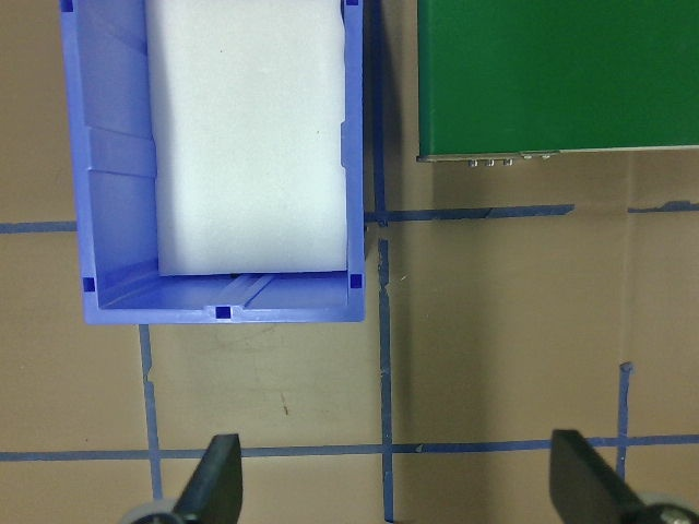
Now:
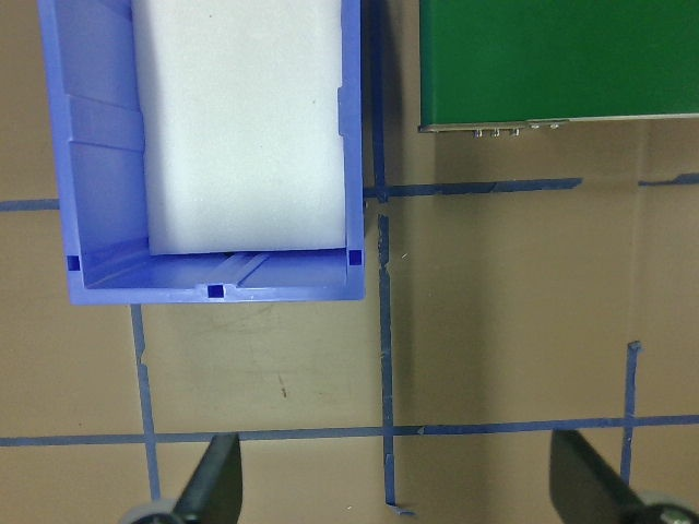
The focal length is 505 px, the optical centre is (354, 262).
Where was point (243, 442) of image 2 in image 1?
[244, 458]
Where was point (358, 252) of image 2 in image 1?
[359, 276]
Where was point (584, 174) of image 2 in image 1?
[576, 200]
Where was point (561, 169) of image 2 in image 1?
[554, 196]
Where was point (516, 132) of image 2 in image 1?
[509, 162]
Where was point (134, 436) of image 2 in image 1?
[140, 452]
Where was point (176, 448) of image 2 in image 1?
[180, 463]
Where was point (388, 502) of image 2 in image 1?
[386, 519]
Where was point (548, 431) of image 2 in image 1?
[544, 450]
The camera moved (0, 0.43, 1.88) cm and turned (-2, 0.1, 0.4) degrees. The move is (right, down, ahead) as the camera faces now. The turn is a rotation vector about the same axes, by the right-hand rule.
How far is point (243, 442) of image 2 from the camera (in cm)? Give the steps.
Match in image 1: (244, 458)
Lens distortion: small
With the camera's turn undone = (244, 458) rotated by (2, -0.1, -0.4) degrees = (246, 439)
Shift in x = 246 − 243 = 3 px, too small to triangulate
Depth ≈ 51.1 cm
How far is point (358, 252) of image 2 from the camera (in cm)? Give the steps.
Match in image 1: (359, 276)
Lens distortion: small
With the camera's turn undone = (359, 276) rotated by (2, -0.1, -0.4) degrees = (358, 258)
Shift in y = 258 − 252 = 6 px, too small to triangulate
Depth ≈ 34.9 cm
